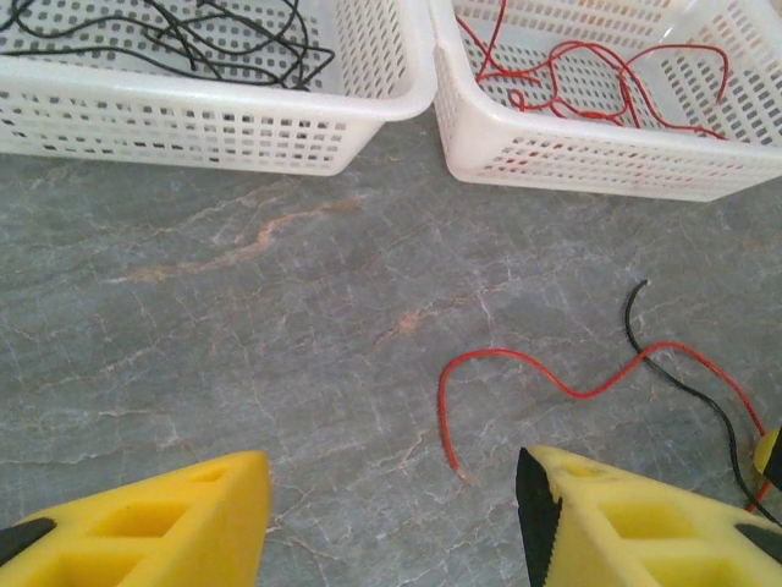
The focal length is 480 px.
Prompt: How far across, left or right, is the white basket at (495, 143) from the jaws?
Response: Just about 6.8 cm right.

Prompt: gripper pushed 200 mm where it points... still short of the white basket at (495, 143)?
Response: Yes

